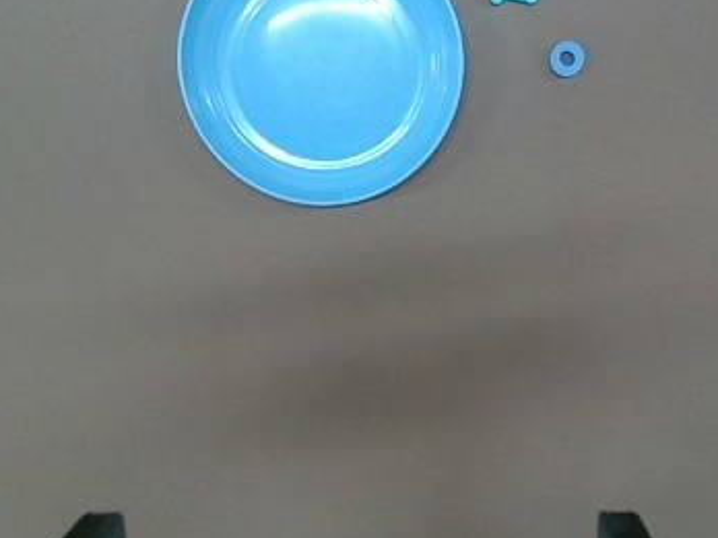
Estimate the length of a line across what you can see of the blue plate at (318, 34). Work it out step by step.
Physical size: about 19.6 cm
Opposite edges: (180, 60), (463, 60)
Size in pixels = 463 - 180 = 283 px
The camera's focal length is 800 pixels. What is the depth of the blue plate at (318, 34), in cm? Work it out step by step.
Distance from the camera = focal length * physical size / size in pixels = 800 * 19.6 / 283 = 55.4 cm
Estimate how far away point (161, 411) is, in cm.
62.1
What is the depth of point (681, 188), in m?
0.600
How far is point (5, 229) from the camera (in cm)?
59.1
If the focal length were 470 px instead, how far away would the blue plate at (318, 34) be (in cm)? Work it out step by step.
Distance from the camera = focal length * physical size / size in pixels = 470 * 19.6 / 283 = 32.6 cm
